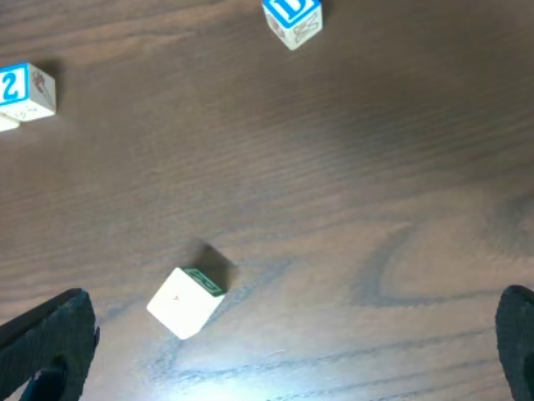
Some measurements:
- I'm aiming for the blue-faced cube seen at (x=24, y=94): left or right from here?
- Left
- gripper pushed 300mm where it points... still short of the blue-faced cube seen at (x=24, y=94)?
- No
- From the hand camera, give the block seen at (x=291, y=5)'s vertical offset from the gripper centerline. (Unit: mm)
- Up: 55mm
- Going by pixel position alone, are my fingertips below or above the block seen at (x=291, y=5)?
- Below
